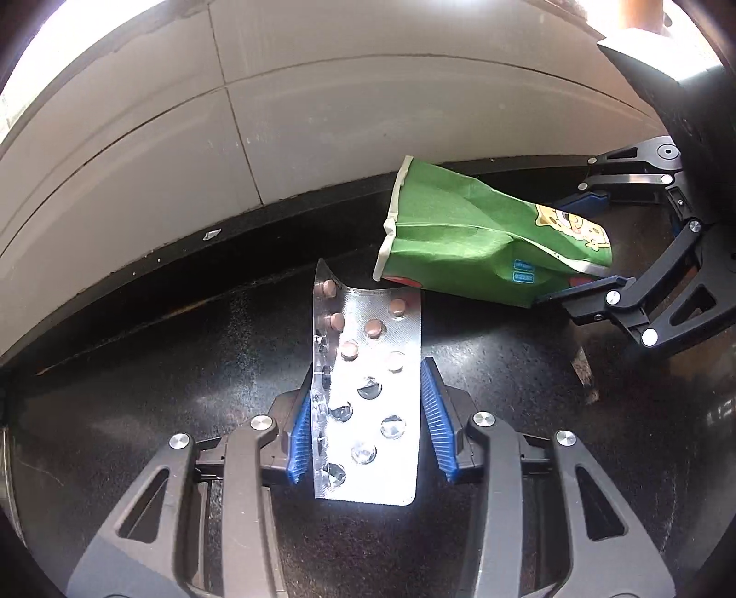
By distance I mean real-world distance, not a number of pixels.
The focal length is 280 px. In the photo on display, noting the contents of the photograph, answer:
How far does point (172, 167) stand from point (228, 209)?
41mm

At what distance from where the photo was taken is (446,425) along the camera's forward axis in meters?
0.077

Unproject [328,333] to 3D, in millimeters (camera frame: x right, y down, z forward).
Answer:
(-19, 16, 130)

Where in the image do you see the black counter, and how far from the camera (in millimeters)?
(137, 391), 123 millimeters

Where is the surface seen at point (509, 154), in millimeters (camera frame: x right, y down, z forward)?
(99, -102, 163)

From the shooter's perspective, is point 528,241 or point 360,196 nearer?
point 528,241

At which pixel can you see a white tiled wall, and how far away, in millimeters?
(321, 115), 113 millimeters

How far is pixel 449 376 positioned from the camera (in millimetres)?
125

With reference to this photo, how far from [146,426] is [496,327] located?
203 millimetres

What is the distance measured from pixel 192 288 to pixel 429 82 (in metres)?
0.174

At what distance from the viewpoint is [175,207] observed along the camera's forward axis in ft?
0.387

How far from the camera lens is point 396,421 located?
0.109m

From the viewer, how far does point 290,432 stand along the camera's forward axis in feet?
0.247

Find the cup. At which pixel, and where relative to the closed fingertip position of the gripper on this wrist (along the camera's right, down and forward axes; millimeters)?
(478, 248), offset (45, -55, -23)

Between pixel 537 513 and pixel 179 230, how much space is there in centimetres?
19.7

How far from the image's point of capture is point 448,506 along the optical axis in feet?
0.298

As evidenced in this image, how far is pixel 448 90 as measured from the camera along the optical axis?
0.117m

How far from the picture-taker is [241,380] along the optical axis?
0.421 feet

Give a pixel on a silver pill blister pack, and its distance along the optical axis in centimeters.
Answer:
[368,391], 11.7 centimeters

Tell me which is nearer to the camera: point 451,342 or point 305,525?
point 305,525

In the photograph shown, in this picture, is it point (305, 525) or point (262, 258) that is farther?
point (262, 258)
